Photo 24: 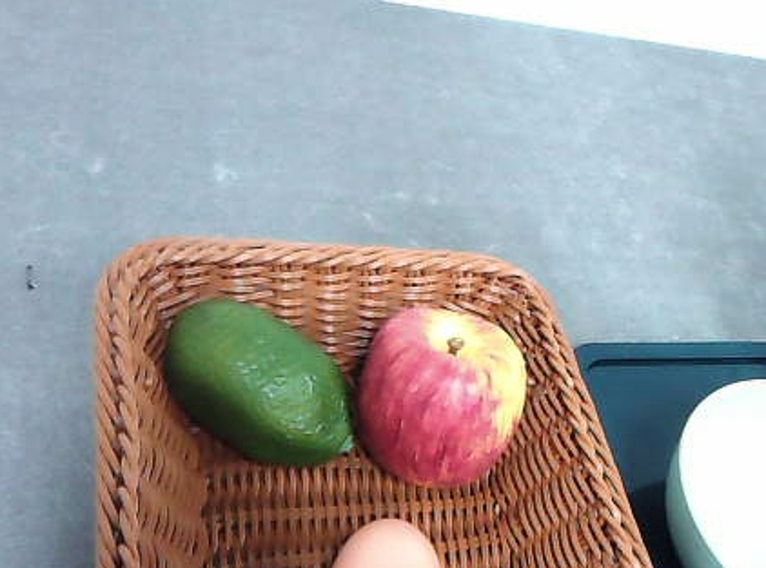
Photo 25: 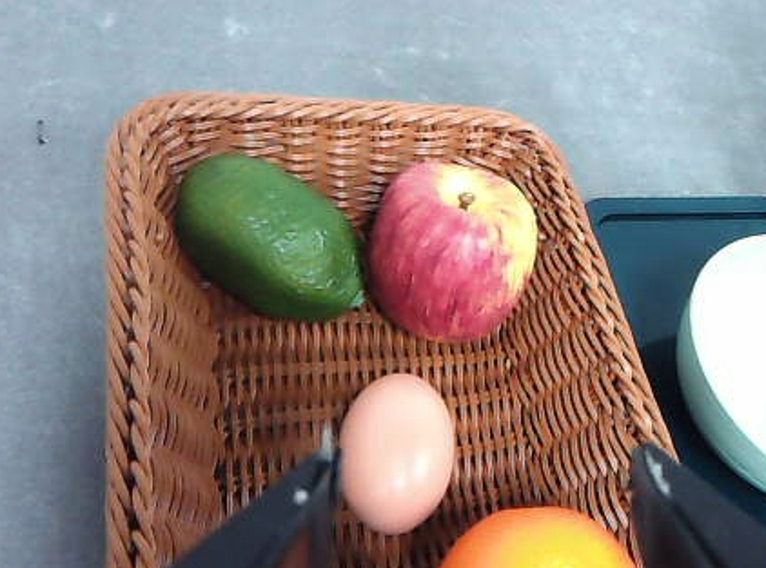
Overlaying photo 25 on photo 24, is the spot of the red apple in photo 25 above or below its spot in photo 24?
above
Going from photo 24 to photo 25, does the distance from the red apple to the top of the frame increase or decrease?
decrease
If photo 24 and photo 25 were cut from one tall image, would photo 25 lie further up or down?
down
